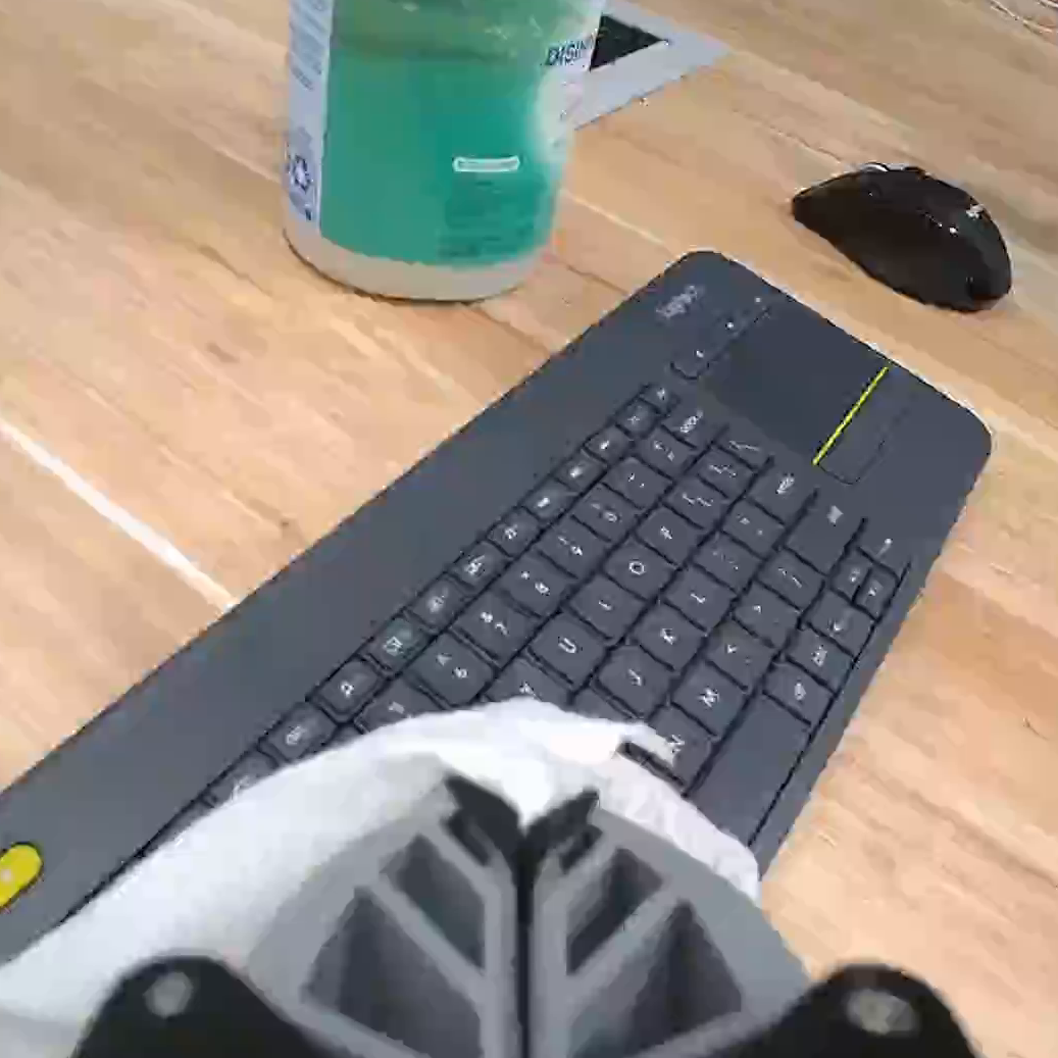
**Question:** The gripper's maximum opening is 4 cm. Is the black mouse too wide to go between the fingers? (Y/N)
**Answer:** Y

**Question:** To get the black mouse over to the keyboard @ 692,527, would it have to go right or left in the image?
**Answer:** left

**Question:** To get the black mouse to the keyboard @ 692,527, which way does it have to go in the frame: down or up?
**Answer:** down

